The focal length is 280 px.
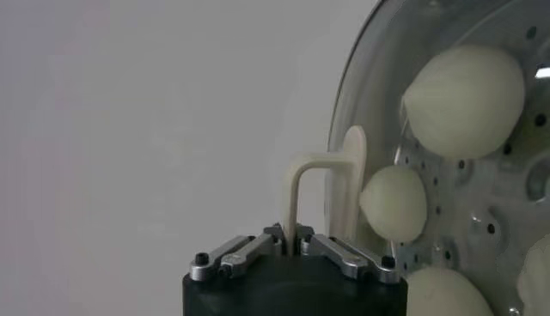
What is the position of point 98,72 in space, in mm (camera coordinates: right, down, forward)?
(-292, -142, 459)

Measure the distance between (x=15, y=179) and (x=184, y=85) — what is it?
13.28 inches

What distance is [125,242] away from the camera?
511mm

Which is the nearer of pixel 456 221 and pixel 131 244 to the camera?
pixel 456 221

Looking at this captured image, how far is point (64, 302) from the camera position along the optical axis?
525mm

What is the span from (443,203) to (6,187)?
657mm

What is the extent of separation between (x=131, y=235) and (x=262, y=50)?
40.2 cm

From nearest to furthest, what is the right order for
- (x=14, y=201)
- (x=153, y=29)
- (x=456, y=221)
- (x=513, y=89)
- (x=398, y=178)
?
1. (x=513, y=89)
2. (x=456, y=221)
3. (x=398, y=178)
4. (x=153, y=29)
5. (x=14, y=201)

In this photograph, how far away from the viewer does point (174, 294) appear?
1.749 feet

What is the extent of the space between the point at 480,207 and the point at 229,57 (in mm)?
402

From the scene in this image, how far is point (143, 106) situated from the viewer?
18.58 inches

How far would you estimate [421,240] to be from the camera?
26.5 cm

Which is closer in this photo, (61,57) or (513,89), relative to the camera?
(513,89)

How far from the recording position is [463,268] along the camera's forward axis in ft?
0.698

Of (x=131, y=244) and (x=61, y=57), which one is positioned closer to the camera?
(x=61, y=57)

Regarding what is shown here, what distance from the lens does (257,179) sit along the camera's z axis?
0.504m

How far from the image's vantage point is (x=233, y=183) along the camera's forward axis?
1.650 ft

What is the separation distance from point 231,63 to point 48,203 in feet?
1.322

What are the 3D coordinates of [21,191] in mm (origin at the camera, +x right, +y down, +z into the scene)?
(-443, 55, 487)

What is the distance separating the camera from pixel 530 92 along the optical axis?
0.167m

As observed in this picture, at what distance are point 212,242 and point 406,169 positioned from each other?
0.374m

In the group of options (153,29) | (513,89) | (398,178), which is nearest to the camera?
(513,89)

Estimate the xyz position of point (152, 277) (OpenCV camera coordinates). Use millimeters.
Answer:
(-232, 222, 525)
